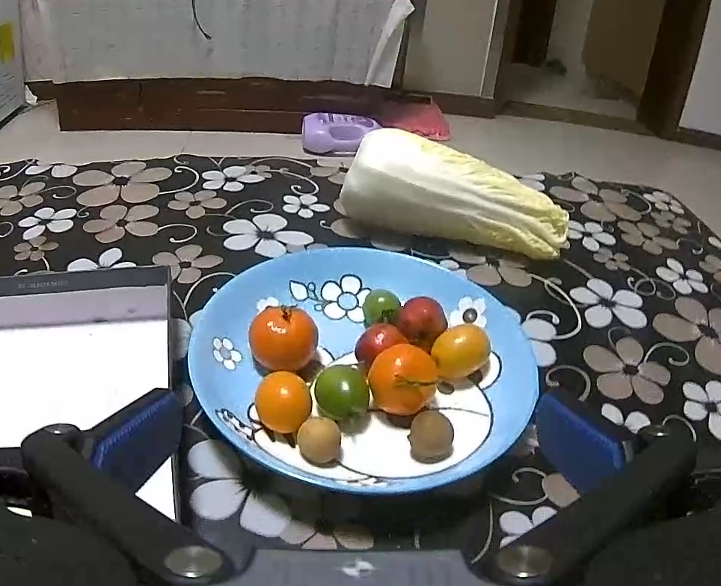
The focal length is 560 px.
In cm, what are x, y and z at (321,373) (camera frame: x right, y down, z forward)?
(-2.2, 4.5, 31.3)

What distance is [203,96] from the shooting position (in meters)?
1.701

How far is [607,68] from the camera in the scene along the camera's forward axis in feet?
9.743

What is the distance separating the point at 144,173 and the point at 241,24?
1.247m

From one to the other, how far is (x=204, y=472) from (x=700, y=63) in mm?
2781

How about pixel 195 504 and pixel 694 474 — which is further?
pixel 195 504

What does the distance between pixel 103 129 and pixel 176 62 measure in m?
0.366

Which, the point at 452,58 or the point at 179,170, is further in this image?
the point at 452,58

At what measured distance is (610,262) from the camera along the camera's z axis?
49.5 centimetres

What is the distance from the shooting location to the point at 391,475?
282 millimetres

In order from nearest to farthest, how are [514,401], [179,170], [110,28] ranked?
[514,401]
[179,170]
[110,28]

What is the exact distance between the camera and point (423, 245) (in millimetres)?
485

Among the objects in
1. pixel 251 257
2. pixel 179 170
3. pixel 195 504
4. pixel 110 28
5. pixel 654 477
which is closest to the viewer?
pixel 654 477

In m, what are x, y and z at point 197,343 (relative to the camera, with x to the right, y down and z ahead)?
(-0.094, 0.030, 0.312)

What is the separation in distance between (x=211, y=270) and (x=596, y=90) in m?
3.176

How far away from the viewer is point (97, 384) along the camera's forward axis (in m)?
0.314

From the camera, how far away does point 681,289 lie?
0.469m

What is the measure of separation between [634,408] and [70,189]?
540 mm

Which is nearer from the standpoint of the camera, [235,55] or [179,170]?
[179,170]

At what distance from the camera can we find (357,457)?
0.959ft

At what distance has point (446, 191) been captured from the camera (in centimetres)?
45.2

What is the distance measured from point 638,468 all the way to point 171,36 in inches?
71.52

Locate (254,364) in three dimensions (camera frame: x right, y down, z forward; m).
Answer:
(-0.065, 0.044, 0.339)
